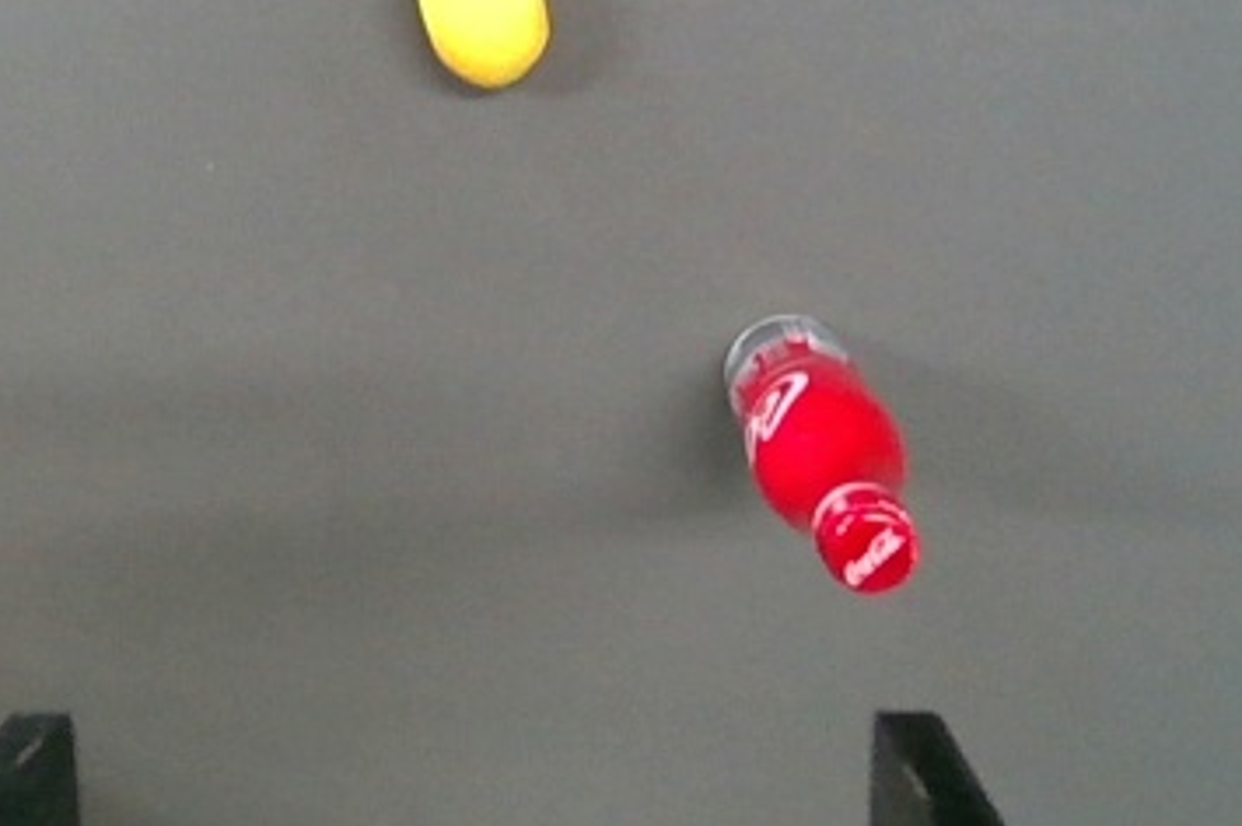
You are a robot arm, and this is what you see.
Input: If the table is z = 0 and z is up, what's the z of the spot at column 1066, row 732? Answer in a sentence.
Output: It's 0.0 in up.
